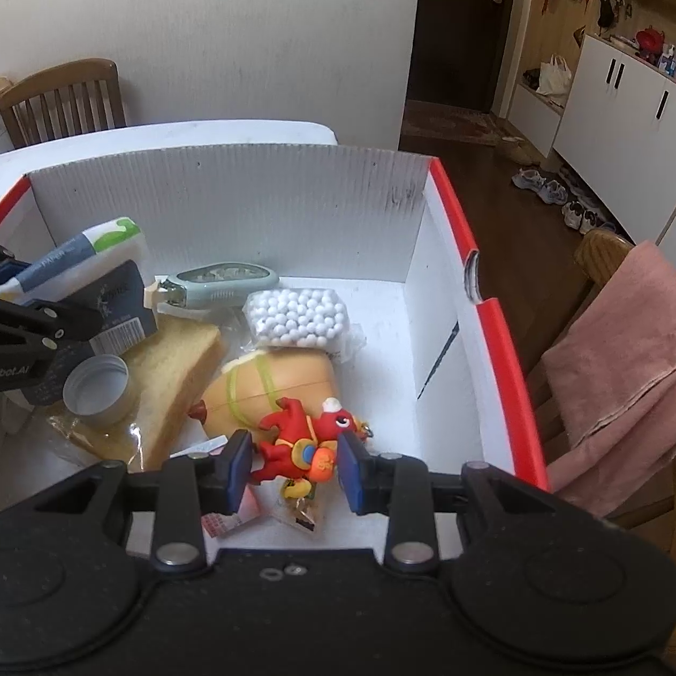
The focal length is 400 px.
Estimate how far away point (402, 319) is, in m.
0.271
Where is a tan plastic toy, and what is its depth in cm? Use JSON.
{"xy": [250, 385], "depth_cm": 18.6}
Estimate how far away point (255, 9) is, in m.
0.804
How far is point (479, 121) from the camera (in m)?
2.277
